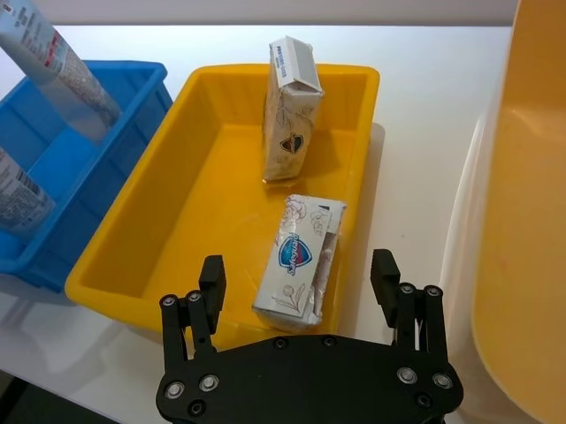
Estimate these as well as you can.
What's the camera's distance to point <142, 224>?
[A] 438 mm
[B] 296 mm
B
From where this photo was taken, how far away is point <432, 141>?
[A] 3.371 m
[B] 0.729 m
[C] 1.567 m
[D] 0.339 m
D
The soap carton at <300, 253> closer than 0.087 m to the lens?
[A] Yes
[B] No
B
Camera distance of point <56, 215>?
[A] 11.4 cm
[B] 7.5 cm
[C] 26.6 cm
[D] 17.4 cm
C
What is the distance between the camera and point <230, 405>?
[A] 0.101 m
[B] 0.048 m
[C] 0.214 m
A
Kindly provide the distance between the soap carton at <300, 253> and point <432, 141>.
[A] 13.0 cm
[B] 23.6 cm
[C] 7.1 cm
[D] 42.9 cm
B
